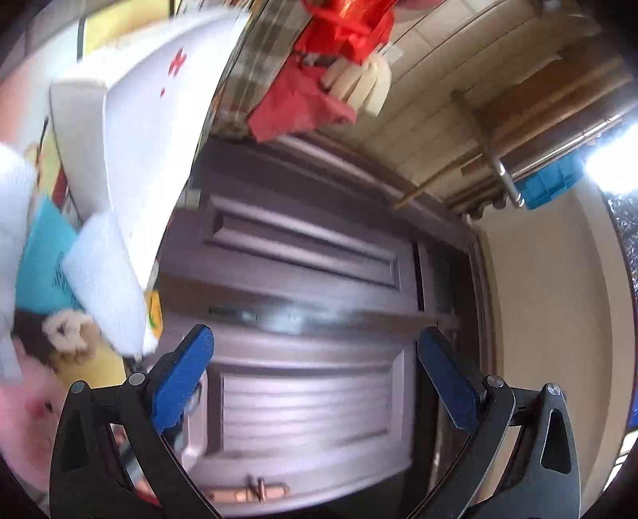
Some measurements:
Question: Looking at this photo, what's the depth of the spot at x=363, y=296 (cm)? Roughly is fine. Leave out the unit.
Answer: 127

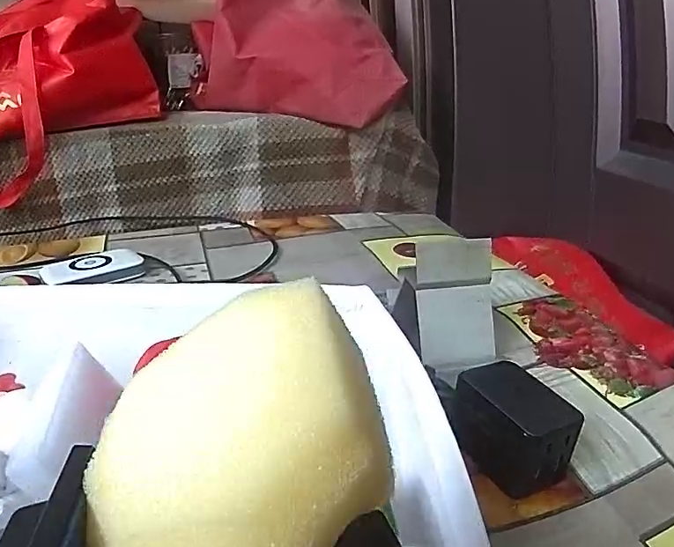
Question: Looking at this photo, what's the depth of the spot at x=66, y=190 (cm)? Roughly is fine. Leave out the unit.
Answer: 66

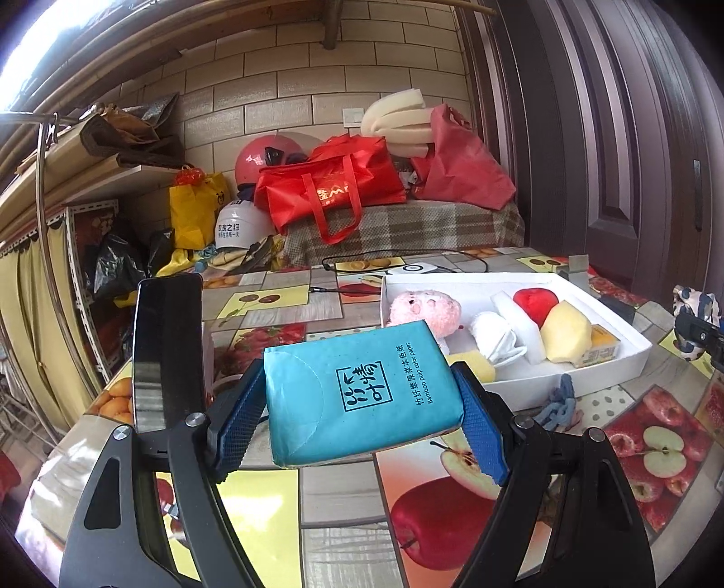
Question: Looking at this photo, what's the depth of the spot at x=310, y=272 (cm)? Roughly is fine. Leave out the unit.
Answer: 61

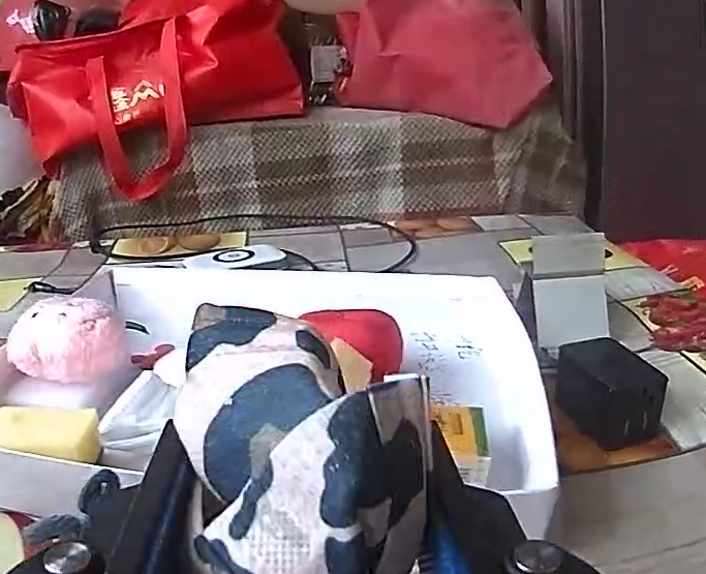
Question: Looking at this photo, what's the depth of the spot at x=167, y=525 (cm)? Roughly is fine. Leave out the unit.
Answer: 9

